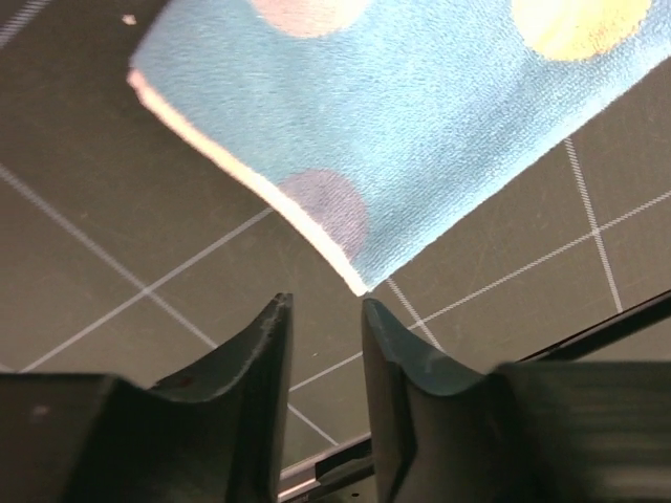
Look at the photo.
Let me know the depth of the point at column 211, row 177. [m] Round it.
Its depth is about 0.18 meters.
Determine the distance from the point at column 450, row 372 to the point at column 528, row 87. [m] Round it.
My estimate is 0.12 meters.
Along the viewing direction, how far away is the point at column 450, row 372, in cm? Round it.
Its depth is about 8 centimeters.
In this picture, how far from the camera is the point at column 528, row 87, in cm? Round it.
About 15 centimeters from the camera.
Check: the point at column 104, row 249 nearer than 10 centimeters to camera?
No
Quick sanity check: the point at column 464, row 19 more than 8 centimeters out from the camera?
Yes
